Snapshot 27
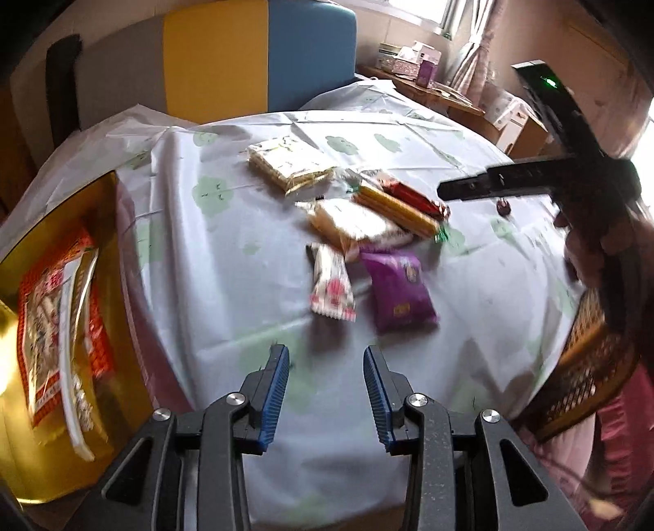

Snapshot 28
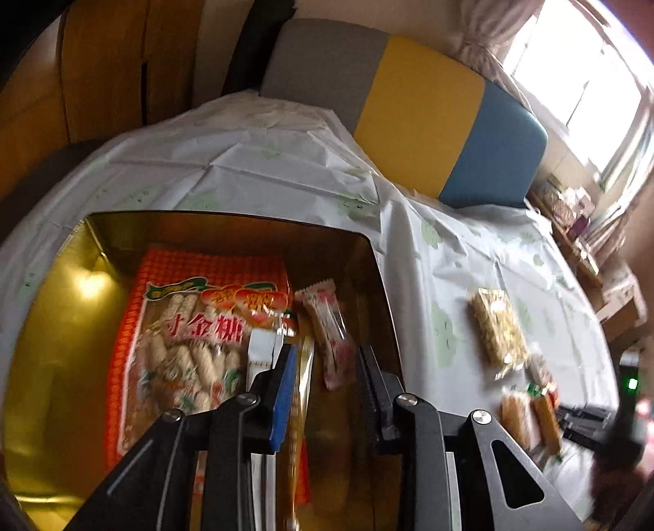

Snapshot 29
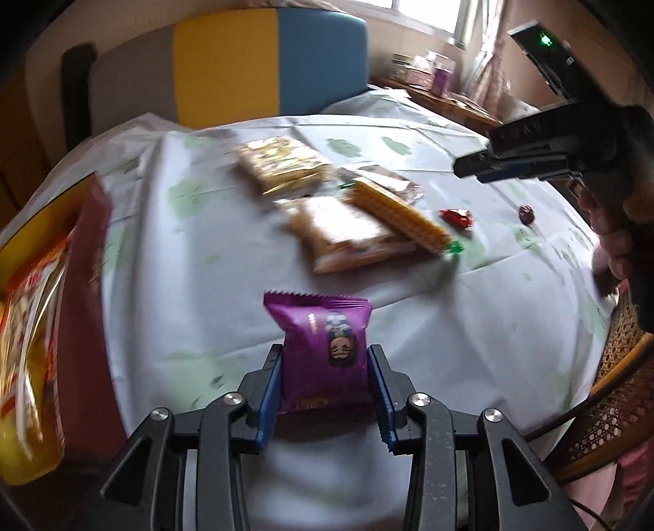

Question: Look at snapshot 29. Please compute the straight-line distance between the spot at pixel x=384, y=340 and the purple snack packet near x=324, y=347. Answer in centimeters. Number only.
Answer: 5.3

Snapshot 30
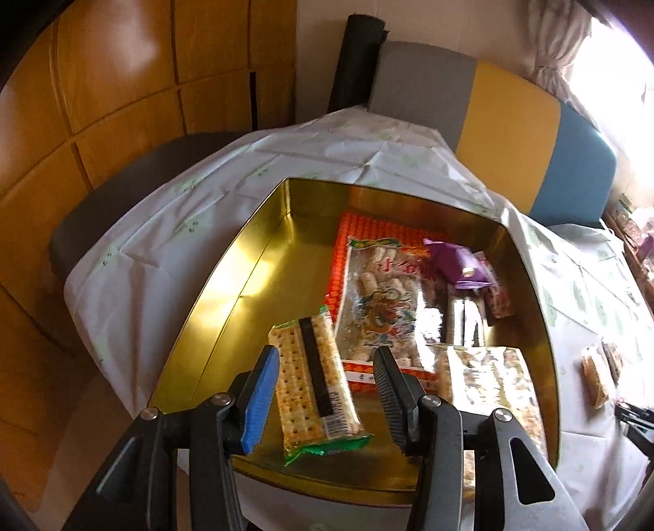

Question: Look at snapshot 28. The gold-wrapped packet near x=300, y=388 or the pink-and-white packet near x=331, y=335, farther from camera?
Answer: pink-and-white packet

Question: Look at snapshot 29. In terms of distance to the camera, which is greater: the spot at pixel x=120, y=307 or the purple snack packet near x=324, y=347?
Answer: spot at pixel x=120, y=307

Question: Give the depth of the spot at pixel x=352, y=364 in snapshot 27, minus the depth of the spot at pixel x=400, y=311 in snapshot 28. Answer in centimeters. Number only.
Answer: -6.3

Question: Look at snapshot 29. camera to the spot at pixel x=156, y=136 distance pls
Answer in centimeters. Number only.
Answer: 36.6

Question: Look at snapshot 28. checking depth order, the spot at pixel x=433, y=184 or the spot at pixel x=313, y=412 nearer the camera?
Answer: spot at pixel x=313, y=412

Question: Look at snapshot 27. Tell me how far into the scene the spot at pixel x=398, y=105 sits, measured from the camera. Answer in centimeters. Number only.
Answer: 64.9

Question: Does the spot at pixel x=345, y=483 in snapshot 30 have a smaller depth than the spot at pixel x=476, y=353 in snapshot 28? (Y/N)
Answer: Y

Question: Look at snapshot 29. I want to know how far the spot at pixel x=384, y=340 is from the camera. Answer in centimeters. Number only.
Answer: 14.4

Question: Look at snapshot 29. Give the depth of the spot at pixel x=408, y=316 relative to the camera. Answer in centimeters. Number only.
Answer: 15.6

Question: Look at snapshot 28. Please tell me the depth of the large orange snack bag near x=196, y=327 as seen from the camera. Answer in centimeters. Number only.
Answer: 15.9

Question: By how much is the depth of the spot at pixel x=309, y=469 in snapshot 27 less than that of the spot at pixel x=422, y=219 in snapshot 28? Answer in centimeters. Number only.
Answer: 20.2

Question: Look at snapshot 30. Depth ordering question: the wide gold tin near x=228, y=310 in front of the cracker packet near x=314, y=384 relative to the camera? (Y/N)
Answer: N

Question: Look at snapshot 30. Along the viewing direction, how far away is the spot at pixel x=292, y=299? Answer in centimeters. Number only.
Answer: 22.6

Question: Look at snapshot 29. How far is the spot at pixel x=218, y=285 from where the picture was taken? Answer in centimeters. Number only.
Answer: 15.5

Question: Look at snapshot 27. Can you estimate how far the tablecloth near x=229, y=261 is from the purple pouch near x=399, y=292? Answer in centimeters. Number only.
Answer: 13.4

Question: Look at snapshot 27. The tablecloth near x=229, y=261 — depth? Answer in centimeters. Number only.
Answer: 19.5

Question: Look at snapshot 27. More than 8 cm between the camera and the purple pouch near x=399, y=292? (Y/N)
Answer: Y

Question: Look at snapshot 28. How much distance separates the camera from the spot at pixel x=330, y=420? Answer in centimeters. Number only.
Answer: 16.0

